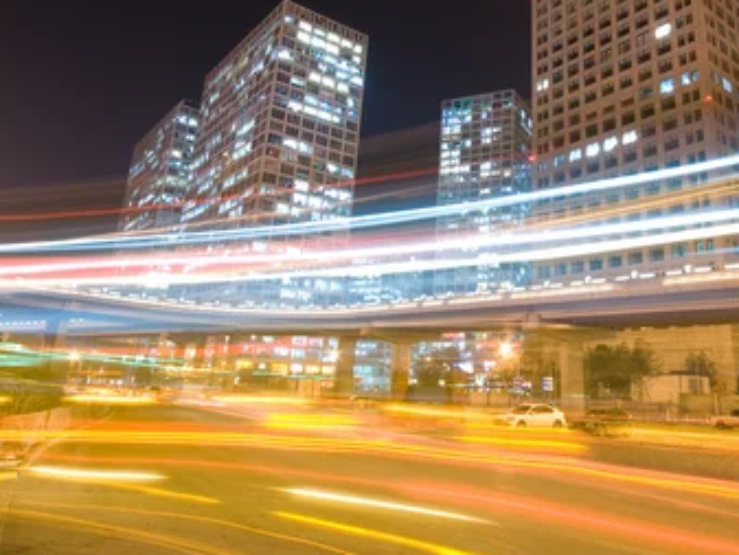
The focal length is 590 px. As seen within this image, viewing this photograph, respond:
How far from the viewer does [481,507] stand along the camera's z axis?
11680 mm

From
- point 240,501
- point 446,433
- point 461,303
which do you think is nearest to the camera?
point 240,501

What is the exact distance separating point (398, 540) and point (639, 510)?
5.43 metres

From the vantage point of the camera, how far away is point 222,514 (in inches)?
435

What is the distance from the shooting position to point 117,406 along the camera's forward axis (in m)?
44.3

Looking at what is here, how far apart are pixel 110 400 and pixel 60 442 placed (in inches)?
1139

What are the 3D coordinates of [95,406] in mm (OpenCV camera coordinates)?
(-15865, 7536, 38990)

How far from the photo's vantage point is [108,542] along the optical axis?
9265mm

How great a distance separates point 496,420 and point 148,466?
23217mm

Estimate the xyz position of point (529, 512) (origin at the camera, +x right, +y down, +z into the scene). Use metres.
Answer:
(3.16, 4.49, 11.28)

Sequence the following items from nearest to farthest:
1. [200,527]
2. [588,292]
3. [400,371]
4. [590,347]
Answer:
[200,527] < [588,292] < [400,371] < [590,347]

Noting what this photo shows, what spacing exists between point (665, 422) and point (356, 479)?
35.9 meters

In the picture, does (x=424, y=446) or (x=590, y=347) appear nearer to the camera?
(x=424, y=446)

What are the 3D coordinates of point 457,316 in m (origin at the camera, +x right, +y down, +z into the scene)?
(8.36, 3.51, 53.16)

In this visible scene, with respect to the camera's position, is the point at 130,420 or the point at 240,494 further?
the point at 130,420

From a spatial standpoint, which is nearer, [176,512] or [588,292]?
[176,512]

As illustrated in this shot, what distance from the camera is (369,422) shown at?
3322cm

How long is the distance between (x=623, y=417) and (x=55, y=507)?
3739 cm

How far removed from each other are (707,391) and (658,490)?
55.5 m

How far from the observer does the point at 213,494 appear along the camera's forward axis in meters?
12.8

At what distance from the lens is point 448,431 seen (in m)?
29.1

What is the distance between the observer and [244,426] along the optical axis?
29005mm

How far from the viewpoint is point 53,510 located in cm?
1148
